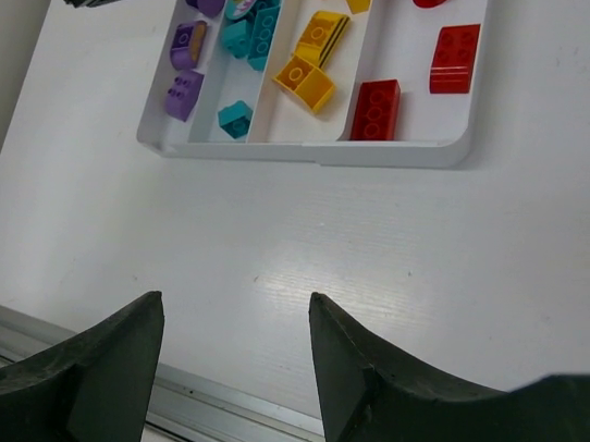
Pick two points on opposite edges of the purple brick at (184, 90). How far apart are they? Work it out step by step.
True size ≈ 5.9 cm
Edges: (172, 116), (194, 71)
Size in pixels = √((194 − 172)² + (116 − 71)²) = 50 px
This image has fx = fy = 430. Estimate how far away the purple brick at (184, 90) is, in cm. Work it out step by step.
Depth = focal length × true size / size in pixels = 430 × 5.9 / 50 = 50.7 cm
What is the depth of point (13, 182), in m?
0.689
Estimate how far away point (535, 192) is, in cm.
32.5
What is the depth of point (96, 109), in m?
0.624
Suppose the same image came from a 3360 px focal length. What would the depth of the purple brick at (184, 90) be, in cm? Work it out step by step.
Depth = focal length × true size / size in pixels = 3360 × 5.9 / 50 = 396.5 cm
